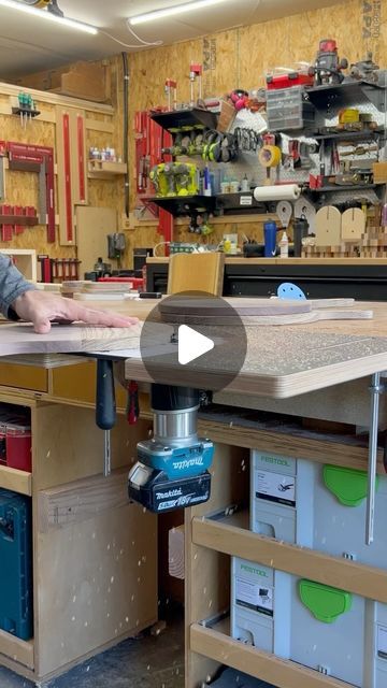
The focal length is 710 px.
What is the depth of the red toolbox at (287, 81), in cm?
469.9
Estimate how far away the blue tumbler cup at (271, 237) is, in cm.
416.0
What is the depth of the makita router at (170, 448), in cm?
96.2
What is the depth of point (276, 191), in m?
4.727
